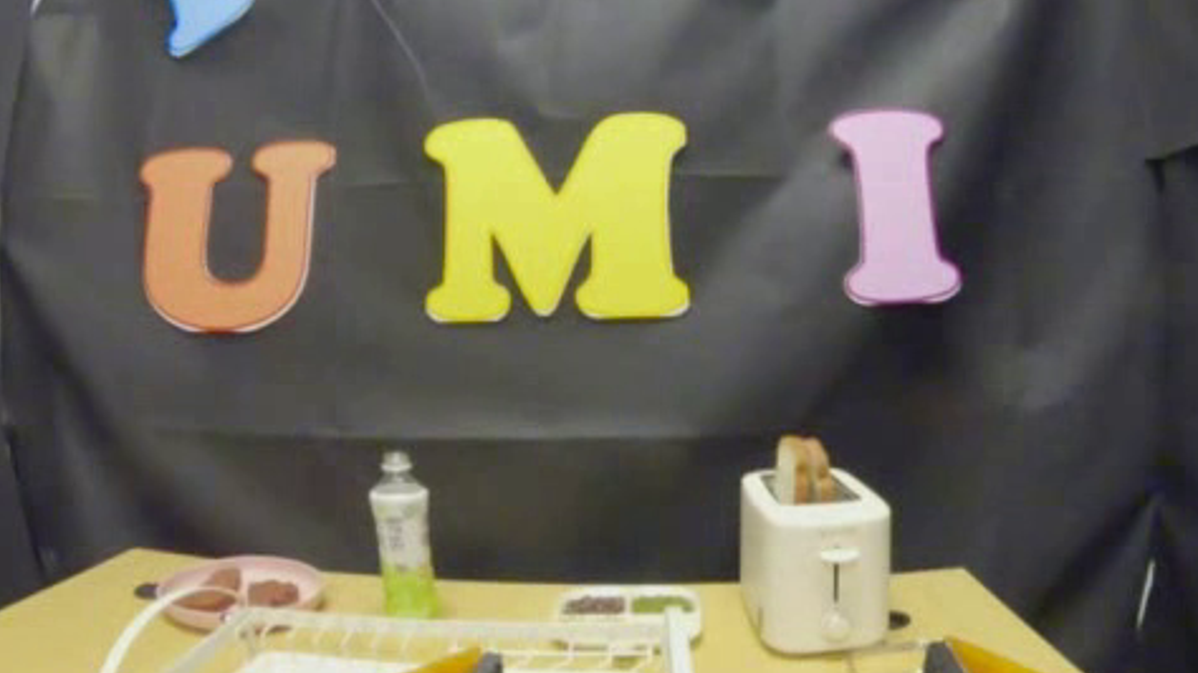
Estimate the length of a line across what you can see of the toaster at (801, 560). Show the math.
Actual size ≈ 13.7 cm
Edge pixels: (741, 560), (888, 560)
Size in pixels = 888 − 741 = 147 px
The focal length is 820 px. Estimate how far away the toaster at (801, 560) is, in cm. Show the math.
Depth = focal length × actual size / size in pixels = 820 × 13.7 / 147 = 76.4 cm
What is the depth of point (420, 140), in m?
1.01
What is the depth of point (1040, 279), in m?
1.10
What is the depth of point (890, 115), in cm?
107.5
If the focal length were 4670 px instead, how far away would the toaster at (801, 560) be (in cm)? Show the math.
Depth = focal length × actual size / size in pixels = 4670 × 13.7 / 147 = 435.2 cm
